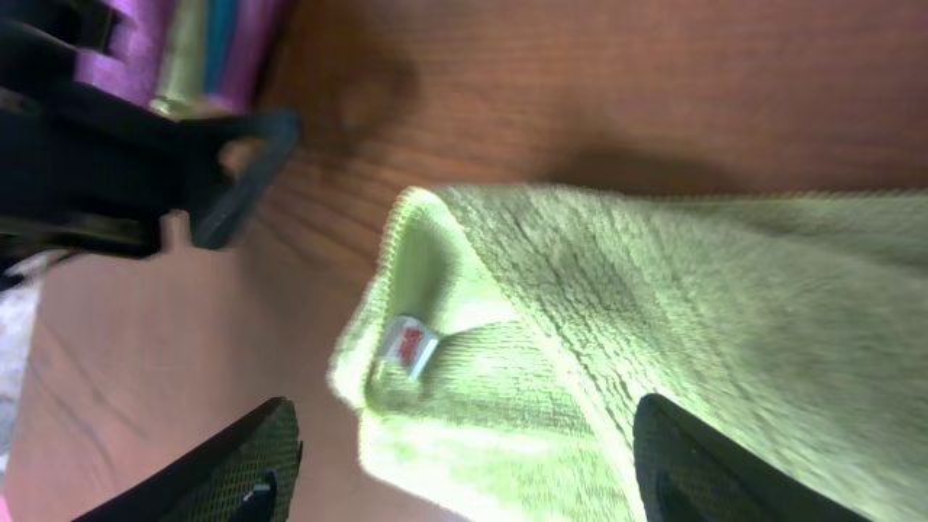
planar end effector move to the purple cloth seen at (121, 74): 21 cm to the left / 6 cm up
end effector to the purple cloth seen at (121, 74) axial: 24 cm
